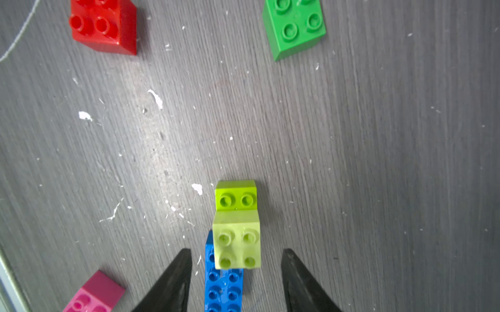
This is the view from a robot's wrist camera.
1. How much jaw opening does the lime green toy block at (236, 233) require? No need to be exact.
30 mm
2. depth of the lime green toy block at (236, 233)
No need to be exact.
113 mm
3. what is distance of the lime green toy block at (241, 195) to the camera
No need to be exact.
129 mm
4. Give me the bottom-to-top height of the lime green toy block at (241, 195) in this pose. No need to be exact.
23 mm
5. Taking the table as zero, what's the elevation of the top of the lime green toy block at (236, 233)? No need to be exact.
43 mm
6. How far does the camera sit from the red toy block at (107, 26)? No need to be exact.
111 mm
